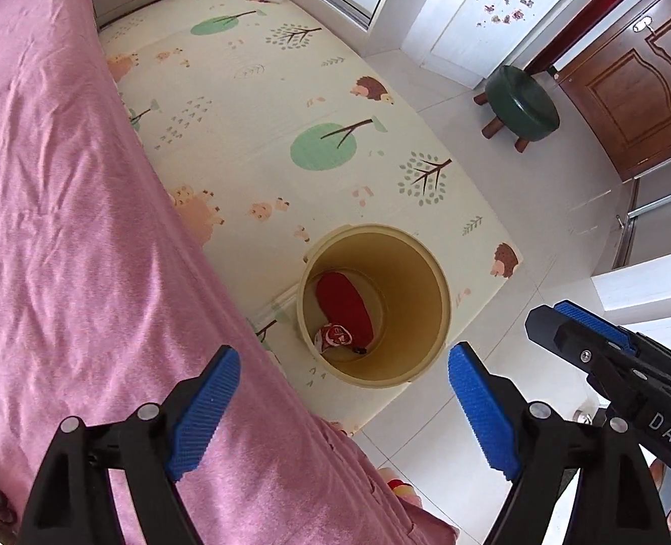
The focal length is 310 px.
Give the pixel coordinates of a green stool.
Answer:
[521,104]

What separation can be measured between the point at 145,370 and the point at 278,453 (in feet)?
0.394

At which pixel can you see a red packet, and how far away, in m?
[343,300], 0.748 m

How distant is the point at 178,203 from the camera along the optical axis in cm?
71.8

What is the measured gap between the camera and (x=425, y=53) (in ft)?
3.283

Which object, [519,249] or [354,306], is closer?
[354,306]

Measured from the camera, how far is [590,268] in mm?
1099

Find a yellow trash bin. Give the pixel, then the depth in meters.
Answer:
[423, 303], 0.614 meters

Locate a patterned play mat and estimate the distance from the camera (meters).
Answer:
(262, 97), 0.845 meters

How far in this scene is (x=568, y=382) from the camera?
3.076 feet

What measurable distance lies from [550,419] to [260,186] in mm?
813

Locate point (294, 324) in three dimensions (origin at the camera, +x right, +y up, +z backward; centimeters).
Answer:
(-9.9, -12.6, -73.8)

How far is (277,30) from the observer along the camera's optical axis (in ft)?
3.049

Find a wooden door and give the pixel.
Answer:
(655, 62)

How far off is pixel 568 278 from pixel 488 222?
510 millimetres

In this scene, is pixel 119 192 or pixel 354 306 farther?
pixel 354 306

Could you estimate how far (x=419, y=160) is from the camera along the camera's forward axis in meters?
0.930

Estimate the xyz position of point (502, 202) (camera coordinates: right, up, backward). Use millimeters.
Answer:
(614, 256, -1005)

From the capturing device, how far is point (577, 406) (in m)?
0.930

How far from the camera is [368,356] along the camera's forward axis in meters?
0.722

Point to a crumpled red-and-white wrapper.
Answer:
(333, 336)

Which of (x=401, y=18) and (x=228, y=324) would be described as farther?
(x=401, y=18)

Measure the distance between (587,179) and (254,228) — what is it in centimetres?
174.4
